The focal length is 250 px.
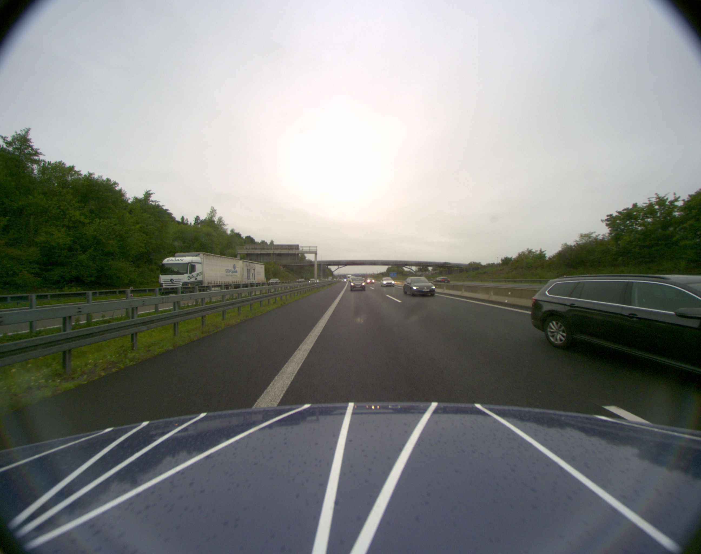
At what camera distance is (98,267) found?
79.7 ft

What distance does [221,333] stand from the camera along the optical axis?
27.0ft

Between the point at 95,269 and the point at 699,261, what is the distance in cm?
5720

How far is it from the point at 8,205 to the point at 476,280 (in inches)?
2812

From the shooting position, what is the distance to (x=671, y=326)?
3115 millimetres

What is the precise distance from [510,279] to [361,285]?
29.0 meters

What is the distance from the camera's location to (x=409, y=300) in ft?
53.1

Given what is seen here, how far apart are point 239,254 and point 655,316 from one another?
54.4 metres

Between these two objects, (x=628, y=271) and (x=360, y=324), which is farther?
(x=628, y=271)

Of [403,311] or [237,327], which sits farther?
[403,311]

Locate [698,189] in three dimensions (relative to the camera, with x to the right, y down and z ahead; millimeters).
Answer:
(38593, -9980, 27380)

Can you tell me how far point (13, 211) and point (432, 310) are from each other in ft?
128

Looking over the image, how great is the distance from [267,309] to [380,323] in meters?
7.38

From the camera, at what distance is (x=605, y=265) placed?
31.8 m

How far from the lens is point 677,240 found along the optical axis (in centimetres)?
2485

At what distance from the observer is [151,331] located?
5747 millimetres

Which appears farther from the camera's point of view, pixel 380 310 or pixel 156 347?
pixel 380 310

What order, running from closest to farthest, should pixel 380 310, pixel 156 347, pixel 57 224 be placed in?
pixel 156 347 < pixel 380 310 < pixel 57 224

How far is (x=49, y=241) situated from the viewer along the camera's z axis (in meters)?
21.2

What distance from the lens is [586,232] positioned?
38695 mm

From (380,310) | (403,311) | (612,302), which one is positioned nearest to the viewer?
(612,302)

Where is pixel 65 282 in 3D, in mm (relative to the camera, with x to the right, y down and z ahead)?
(-26055, 207, 22394)

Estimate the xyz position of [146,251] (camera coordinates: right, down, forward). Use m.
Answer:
(-29.11, -3.96, 34.86)
